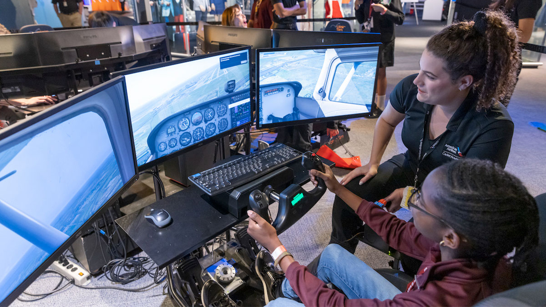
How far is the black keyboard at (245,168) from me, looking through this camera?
I'd estimate 1.64 meters.
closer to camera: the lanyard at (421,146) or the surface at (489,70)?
The surface at (489,70) is in front.
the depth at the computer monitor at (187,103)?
The depth is 1.65 meters.
